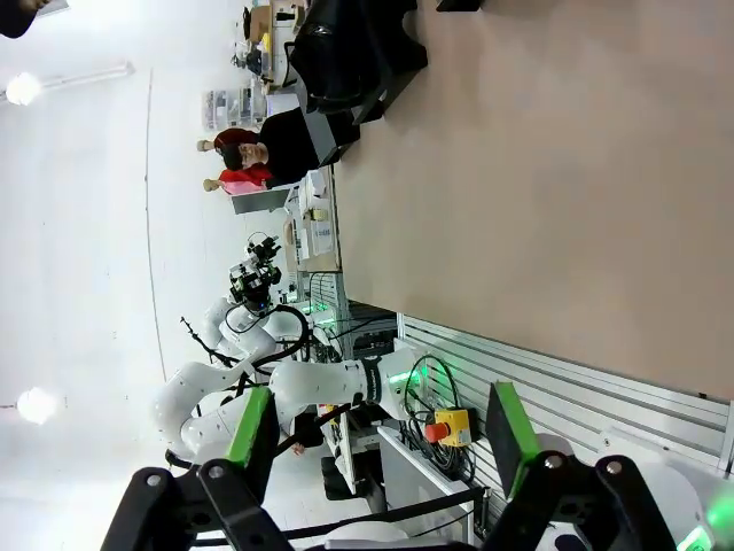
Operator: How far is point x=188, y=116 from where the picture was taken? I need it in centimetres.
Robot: 473.6 centimetres
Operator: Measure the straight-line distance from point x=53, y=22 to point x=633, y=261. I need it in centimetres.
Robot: 660.1 centimetres
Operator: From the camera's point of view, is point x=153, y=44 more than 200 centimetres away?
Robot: Yep
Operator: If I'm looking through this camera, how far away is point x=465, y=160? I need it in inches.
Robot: 20.0 inches
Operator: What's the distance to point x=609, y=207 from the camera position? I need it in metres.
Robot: 0.295 metres
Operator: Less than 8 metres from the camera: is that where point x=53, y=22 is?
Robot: Yep
